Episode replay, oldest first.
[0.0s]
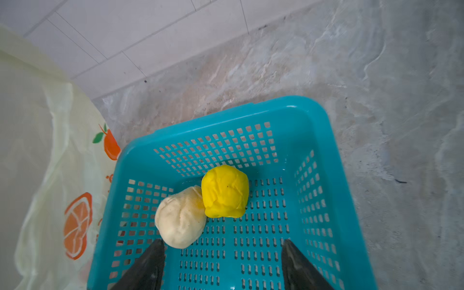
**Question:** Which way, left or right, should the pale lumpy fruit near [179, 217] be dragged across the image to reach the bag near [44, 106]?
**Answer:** Left

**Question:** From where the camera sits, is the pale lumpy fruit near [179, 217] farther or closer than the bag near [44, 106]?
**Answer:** Farther

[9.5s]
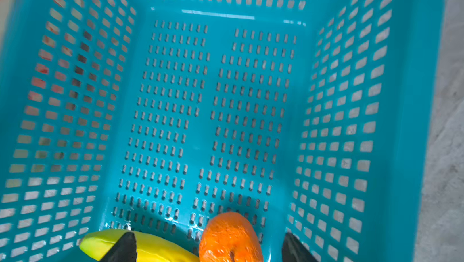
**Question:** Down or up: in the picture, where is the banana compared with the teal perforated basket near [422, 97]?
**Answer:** Down

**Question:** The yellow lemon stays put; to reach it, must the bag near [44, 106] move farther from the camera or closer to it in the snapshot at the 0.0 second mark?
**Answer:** Farther

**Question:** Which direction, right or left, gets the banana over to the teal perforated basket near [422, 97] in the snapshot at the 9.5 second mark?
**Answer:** Right

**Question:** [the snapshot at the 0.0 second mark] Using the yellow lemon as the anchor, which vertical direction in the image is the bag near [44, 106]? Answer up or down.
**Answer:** Up

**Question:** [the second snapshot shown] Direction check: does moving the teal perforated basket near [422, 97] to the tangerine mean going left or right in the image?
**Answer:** Left

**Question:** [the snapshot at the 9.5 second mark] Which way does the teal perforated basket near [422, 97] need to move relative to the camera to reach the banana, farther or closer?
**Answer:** Farther

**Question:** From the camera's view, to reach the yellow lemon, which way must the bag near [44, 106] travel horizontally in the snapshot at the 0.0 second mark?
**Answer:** Right

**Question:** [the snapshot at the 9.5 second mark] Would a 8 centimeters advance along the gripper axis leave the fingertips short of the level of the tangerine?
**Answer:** Nope

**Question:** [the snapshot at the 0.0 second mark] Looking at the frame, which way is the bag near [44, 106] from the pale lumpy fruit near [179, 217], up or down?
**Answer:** Up

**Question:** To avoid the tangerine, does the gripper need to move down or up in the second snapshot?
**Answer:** Up

